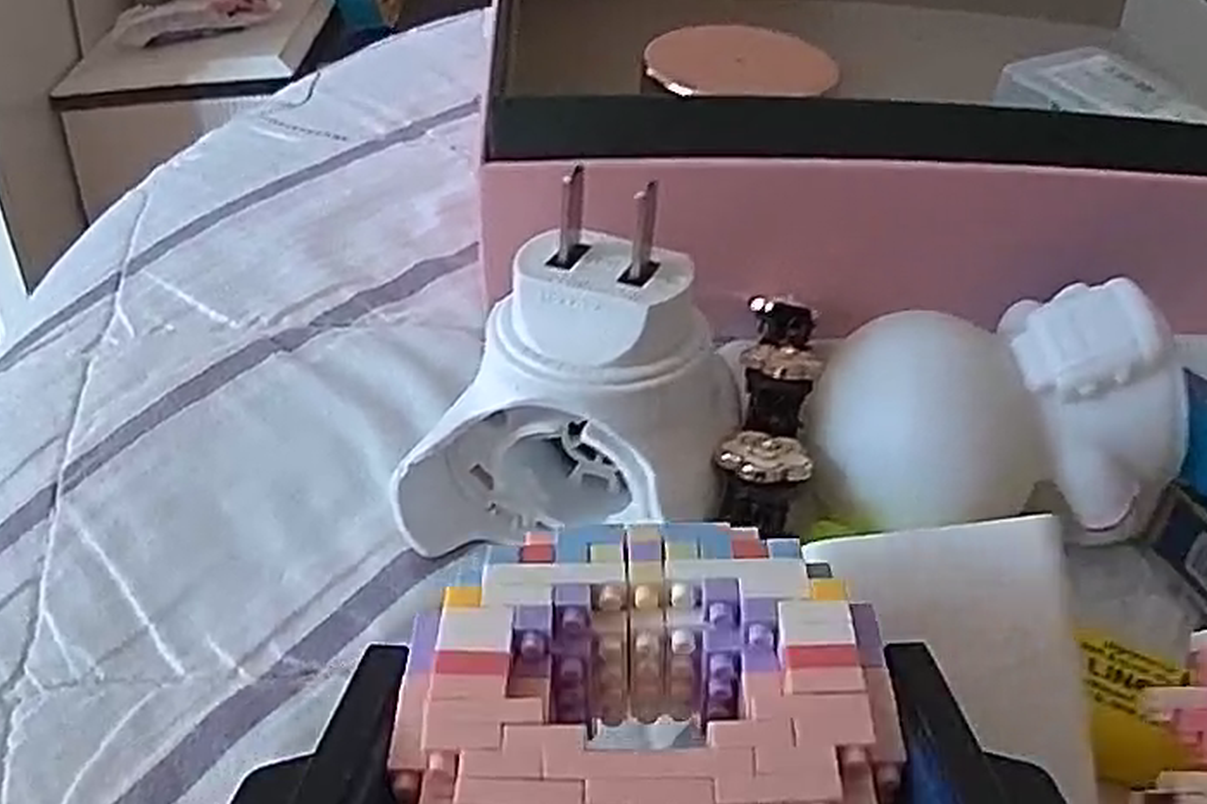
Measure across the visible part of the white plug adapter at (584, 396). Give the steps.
Real span ≈ 4.3 cm
Edge pixels: (486, 342), (712, 468)
Span in pixels = √((712 - 486)² + (468 - 342)²) = 259 px
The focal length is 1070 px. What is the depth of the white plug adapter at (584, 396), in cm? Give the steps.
Depth = focal length × real span / span in pixels = 1070 × 4.3 / 259 = 17.8 cm
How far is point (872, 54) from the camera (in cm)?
37.5
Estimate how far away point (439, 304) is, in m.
0.245
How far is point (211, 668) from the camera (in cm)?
16.2
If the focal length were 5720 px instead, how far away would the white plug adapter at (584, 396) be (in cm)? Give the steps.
Depth = focal length × real span / span in pixels = 5720 × 4.3 / 259 = 95.0 cm
